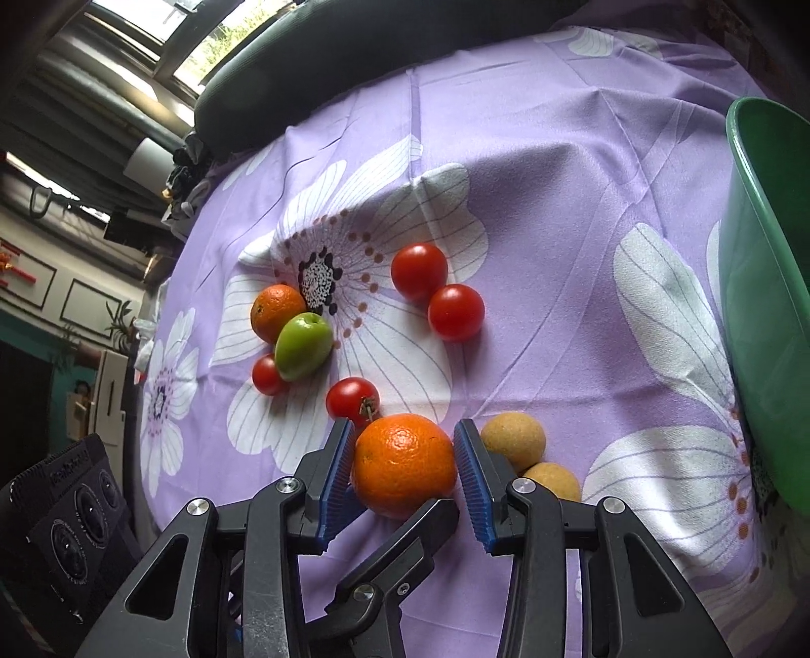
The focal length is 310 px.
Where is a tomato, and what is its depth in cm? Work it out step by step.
Location: (417, 265)
Edge pixels: (396, 289), (440, 251)
Span in the image = √((440 - 396)² + (289 - 251)²) = 58 px
Real span ≈ 3.1 cm
Depth = focal length × real span / span in the image = 310 × 3.1 / 58 = 16.6 cm
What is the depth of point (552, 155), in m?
0.130
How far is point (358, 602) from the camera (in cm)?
6.9
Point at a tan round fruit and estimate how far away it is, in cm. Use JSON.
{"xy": [513, 435], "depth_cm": 11.0}
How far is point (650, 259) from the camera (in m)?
0.090
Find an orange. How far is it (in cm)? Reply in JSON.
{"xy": [279, 302], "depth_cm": 19.4}
